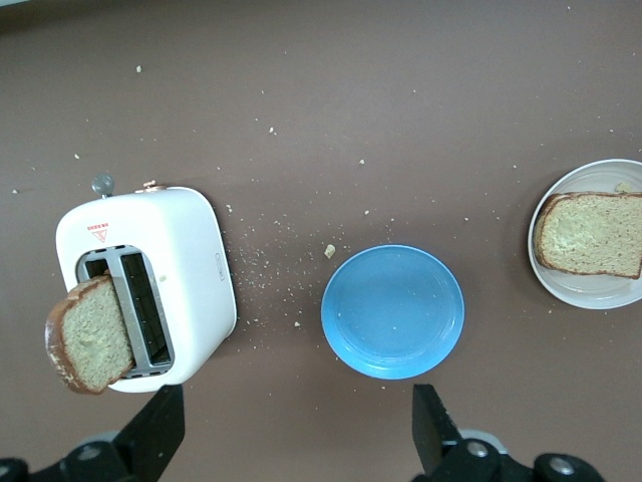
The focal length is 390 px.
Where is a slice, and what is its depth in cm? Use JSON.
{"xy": [85, 331], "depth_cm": 38.2}
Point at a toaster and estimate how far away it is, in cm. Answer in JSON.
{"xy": [154, 235], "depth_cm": 40.4}
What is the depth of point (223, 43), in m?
0.514
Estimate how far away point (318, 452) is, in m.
0.618
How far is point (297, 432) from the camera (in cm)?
61.4
